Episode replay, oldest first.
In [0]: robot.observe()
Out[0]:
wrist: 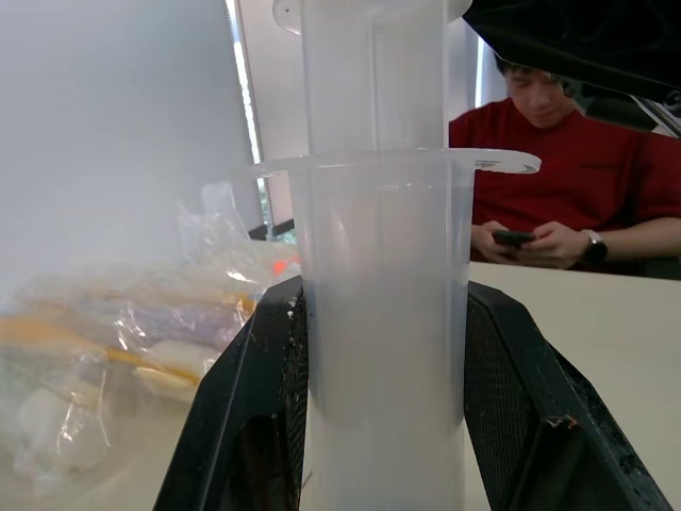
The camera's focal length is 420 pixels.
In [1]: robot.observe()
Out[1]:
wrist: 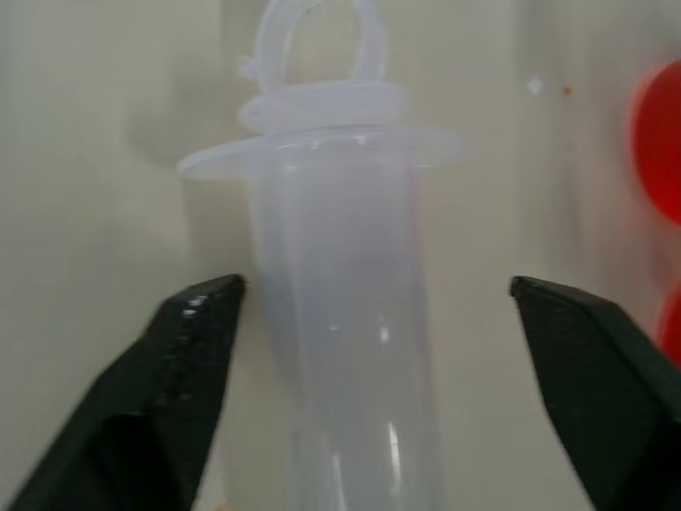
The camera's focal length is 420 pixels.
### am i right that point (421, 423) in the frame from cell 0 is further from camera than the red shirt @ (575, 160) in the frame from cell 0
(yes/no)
no

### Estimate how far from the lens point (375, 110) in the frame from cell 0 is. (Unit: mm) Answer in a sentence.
Point (375, 110) in the frame from cell 0 is at a depth of 81 millimeters.

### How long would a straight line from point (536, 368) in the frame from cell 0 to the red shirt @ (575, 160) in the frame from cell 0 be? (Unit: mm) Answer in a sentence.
The distance from point (536, 368) in the frame from cell 0 to the red shirt @ (575, 160) in the frame from cell 0 is 974 millimeters.

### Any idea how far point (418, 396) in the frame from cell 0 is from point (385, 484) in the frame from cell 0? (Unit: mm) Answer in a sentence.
Measured in 3D, the distance from point (418, 396) in the frame from cell 0 to point (385, 484) in the frame from cell 0 is 23 millimeters.

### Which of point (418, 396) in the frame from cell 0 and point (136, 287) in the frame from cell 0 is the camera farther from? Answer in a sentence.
Checking point (418, 396) in the frame from cell 0 against point (136, 287) in the frame from cell 0, the farther from the camera turns out to be point (136, 287) in the frame from cell 0.

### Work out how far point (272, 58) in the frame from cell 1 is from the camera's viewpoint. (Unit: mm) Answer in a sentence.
Point (272, 58) in the frame from cell 1 has a depth from the camera of 96 millimeters.

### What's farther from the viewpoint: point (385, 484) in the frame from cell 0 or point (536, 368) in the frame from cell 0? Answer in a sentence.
Depth comparison of point (385, 484) in the frame from cell 0 and point (536, 368) in the frame from cell 0: the farther is point (385, 484) in the frame from cell 0.

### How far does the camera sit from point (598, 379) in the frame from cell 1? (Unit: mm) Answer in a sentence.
Point (598, 379) in the frame from cell 1 is at a depth of 68 millimeters.

